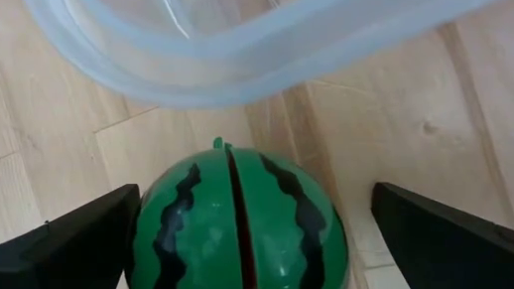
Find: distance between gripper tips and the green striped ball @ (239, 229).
approximately 3.4 centimetres
